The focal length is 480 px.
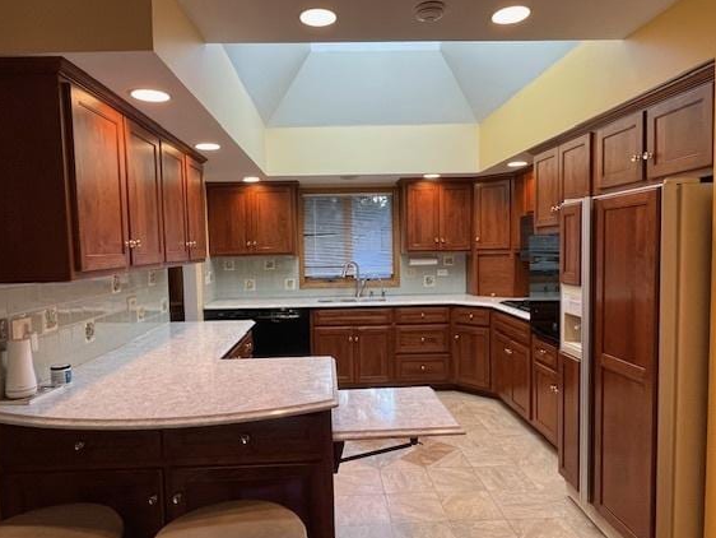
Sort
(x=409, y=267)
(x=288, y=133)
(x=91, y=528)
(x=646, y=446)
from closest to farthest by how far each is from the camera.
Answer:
(x=91, y=528)
(x=646, y=446)
(x=288, y=133)
(x=409, y=267)

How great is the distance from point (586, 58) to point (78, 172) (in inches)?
105

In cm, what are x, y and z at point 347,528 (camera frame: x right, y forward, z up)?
(-6, 249, -137)

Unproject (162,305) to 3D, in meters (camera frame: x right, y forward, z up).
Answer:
(-1.47, 3.54, -0.27)

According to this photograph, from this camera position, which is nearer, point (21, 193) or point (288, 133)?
point (21, 193)

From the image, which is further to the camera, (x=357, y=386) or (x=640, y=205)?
(x=357, y=386)

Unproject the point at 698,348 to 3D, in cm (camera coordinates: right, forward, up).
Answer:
(132, 190, -31)

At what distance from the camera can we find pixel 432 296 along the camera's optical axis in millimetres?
5251

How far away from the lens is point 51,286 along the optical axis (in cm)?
206

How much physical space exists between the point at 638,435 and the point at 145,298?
2.91 m

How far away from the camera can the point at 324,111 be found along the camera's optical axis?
4.43 m

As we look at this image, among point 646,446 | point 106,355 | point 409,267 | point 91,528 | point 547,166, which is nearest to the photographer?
point 91,528

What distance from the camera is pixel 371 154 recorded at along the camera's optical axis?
4590 millimetres

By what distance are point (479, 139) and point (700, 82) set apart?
265cm

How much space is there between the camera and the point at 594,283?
2378 millimetres

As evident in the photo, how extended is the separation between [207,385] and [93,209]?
0.82 metres

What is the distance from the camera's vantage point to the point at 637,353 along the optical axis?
81.1 inches

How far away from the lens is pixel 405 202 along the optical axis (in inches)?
197

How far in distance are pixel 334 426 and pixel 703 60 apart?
198 centimetres

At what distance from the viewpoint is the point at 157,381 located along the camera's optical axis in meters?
1.98

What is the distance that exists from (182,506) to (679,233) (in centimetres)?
210

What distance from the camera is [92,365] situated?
2303 millimetres
